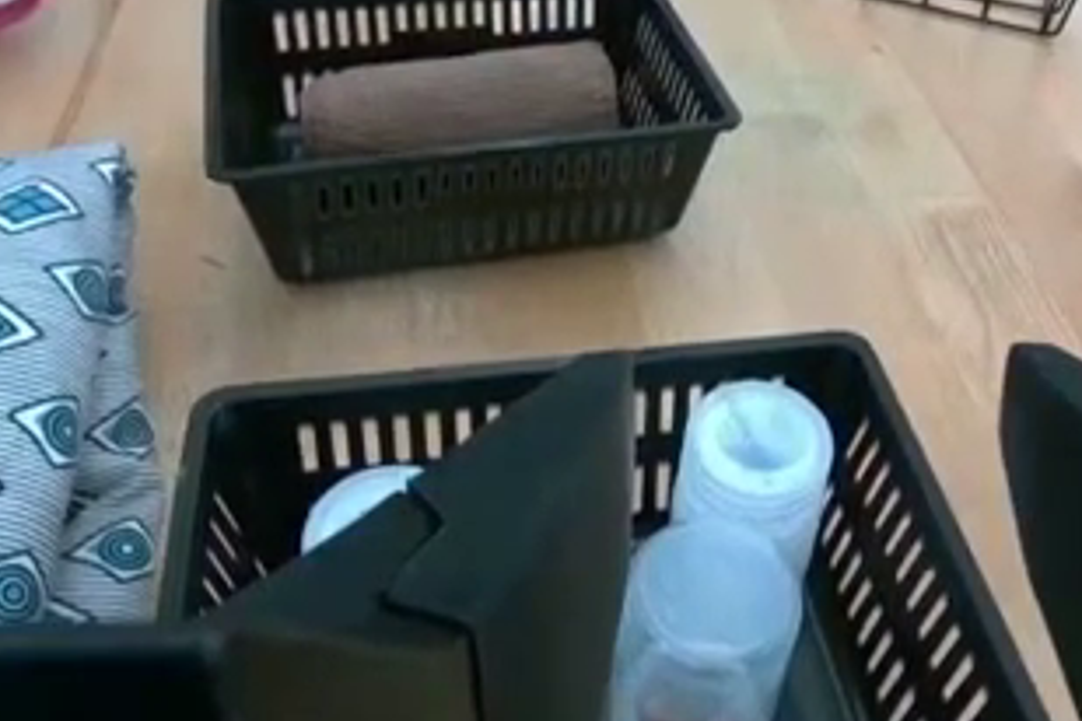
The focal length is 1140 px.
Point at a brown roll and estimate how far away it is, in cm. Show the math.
Location: (453, 99)
Endpoints: (301, 121), (611, 87)
Size in the image = sqrt((611 - 301)**2 + (121 - 87)**2) = 312 px
Actual size ~ 10.5 cm
Depth = focal length * actual size / size in the image = 1140 * 10.5 / 312 = 38.4 cm
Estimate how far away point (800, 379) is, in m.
0.273
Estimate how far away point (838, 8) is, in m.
0.540
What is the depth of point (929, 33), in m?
0.529
